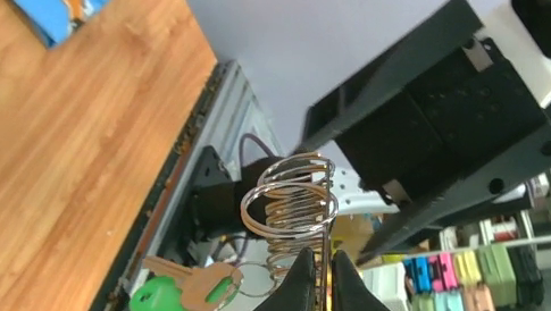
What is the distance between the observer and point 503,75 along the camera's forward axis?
9.56 inches

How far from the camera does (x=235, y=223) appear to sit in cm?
57.1

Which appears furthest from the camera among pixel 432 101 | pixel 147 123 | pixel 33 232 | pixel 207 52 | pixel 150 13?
pixel 207 52

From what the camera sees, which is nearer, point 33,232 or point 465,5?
point 465,5

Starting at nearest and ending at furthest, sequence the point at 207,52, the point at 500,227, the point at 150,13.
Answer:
the point at 150,13 → the point at 207,52 → the point at 500,227

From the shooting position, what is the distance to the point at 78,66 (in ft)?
1.582

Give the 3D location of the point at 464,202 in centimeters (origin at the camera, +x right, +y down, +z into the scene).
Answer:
(9.0, 2.2, 22.4)

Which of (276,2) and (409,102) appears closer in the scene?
(409,102)

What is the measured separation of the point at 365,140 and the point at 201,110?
0.485 meters

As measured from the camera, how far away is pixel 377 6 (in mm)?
729

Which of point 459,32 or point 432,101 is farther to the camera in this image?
point 432,101

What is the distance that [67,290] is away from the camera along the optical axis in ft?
1.340

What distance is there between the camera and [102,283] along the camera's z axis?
0.465 meters

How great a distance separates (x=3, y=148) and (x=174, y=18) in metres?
0.336

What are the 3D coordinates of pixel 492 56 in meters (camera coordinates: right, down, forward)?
(0.114, -0.052, 0.250)

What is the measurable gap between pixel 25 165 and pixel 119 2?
0.784ft

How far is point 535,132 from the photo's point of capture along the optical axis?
9.05 inches

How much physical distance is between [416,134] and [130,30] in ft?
1.344

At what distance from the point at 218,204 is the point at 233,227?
0.103ft

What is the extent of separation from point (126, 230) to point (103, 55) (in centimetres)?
17.9

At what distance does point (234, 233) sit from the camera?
57.8 centimetres

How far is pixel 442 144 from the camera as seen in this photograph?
0.257 meters

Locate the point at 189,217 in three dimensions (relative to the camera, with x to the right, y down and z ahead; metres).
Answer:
(-0.098, 0.073, 0.580)
